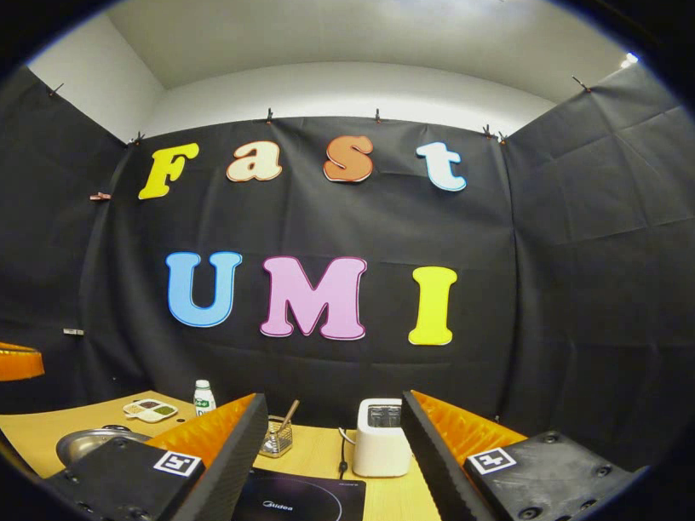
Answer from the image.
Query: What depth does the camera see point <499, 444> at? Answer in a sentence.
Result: Looking through the camera, point <499, 444> is about 7.0 cm away.
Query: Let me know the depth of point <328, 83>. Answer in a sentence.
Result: The estimated depth of point <328, 83> from the camera is 134.2 cm.
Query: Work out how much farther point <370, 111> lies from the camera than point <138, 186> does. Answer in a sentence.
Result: Relative to point <138, 186>, point <370, 111> is further back by 31.4 cm.
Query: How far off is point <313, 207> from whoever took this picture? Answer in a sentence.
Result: The scene depth at point <313, 207> is 101.4 cm.
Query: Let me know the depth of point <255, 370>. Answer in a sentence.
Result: Relative to the camera, point <255, 370> sits at a depth of 86.7 cm.
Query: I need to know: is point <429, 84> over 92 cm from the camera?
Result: Yes.
